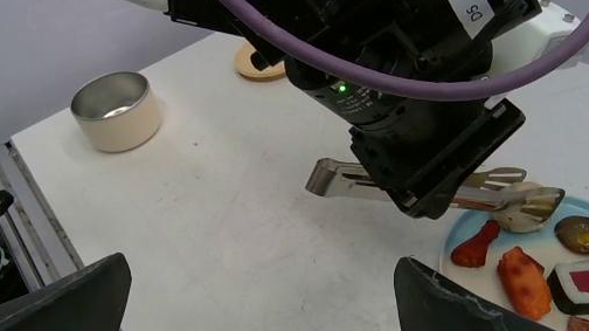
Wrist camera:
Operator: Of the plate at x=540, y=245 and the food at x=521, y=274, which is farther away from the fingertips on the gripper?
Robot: the plate
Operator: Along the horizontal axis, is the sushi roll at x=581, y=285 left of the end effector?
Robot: no
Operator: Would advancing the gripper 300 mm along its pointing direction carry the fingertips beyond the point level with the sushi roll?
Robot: yes
